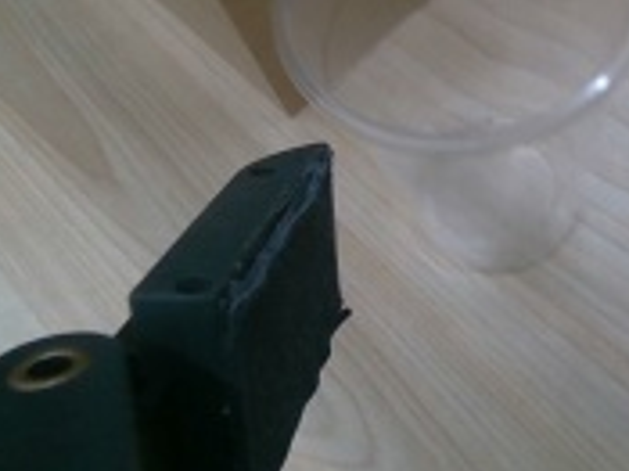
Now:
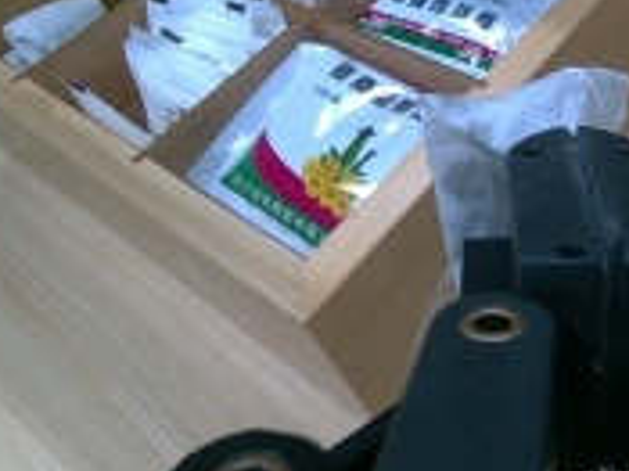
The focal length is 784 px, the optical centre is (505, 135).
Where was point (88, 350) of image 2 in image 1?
[11, 6]
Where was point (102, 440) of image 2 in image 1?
[20, 85]
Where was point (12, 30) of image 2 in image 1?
out of view
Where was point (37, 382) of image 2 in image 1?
out of view
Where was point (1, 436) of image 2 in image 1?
out of view
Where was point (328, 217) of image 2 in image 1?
out of view
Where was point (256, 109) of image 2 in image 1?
out of view
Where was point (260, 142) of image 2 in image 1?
out of view
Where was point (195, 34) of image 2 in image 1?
out of view
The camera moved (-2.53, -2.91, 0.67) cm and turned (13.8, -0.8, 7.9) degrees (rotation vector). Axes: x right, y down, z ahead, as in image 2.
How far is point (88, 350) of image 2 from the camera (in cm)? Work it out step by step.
Match in image 1: (11, 6)
Lens distortion: small
Corrected for the turn = (11, 6) rotated by (-13.8, 0.8, -7.9) degrees = (26, 264)
Shift in y = 264 - 350 = -86 px
Pixels from centre = 264 - 135 = 129 px
Depth = (focal length * move down - pixels from centre * move ahead) / shift = (784 * (-2.91) - 129 * 0.67) / (-86) = (-2281.44 - 86.43) / (-86) = -2367.87 / (-86) = 27.5 cm
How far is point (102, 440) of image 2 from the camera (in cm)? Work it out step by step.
Match in image 1: (20, 85)
Lens distortion: small
Corrected for the turn = (20, 85) rotated by (-13.8, 0.8, -7.9) degrees = (34, 343)
Shift in y = 343 - 440 = -97 px
Pixels from centre = 343 - 135 = 208 px
Depth = (focal length * move down - pixels from centre * move ahead) / shift = (784 * (-2.91) - 208 * 0.67) / (-97) = (-2281.44 - 139.36) / (-97) = -2420.8 / (-97) = 25.0 cm
